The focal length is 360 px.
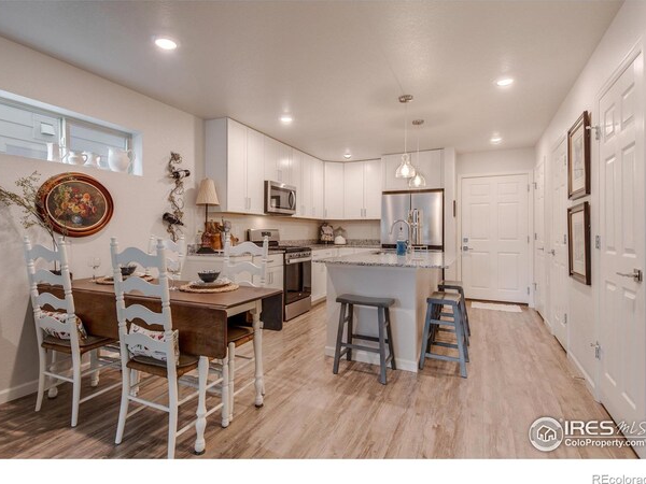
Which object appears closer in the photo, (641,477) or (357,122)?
(641,477)

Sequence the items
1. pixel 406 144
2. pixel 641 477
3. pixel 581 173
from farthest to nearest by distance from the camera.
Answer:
pixel 406 144, pixel 581 173, pixel 641 477

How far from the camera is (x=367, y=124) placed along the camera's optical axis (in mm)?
4323

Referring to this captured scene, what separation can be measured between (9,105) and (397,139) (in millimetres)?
4140

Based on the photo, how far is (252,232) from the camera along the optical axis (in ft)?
16.1

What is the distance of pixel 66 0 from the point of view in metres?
2.03

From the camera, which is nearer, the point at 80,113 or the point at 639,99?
the point at 639,99

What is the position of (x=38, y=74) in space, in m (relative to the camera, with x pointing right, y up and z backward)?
(-2.10, 1.23, -2.60)

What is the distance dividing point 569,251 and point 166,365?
3.29 m

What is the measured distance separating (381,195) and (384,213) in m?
0.33

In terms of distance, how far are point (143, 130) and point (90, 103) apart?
51cm

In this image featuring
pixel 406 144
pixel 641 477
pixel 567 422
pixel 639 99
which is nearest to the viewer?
pixel 641 477

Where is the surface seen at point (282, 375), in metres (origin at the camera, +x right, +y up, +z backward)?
(-0.32, -1.07, -2.86)

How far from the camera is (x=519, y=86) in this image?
3256 mm

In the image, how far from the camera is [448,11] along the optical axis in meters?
2.17

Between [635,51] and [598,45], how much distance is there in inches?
31.3

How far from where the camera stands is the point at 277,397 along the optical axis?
8.20ft

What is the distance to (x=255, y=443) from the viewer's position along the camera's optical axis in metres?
1.96

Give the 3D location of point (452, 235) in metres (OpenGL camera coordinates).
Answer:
(1.97, 0.11, -5.48)

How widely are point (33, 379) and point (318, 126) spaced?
368cm

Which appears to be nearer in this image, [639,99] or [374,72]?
[639,99]

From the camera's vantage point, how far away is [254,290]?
2.29 m

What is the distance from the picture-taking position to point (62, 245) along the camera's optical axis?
208 cm
